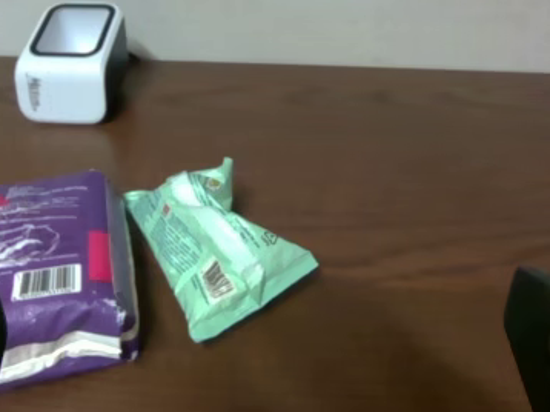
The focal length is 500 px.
To push the green packet at 229,265 toward the white scanner, which side of the green packet at 229,265 does my hand go on, left or right, from the camera's view?

right

If this image were rotated 180 degrees, on which side of the green packet at 229,265 would the purple pack be, left or right?

right

Would a depth camera at this viewpoint give the white scanner a greater depth reading than the green packet at 229,265?

yes

If you faced the camera, which of your ears, right or left, would be nearer to the white scanner?

right

Is the gripper's horizontal pixel coordinate larger or smaller than the purple pack's, when x is measured from the right edge of the camera image?

smaller

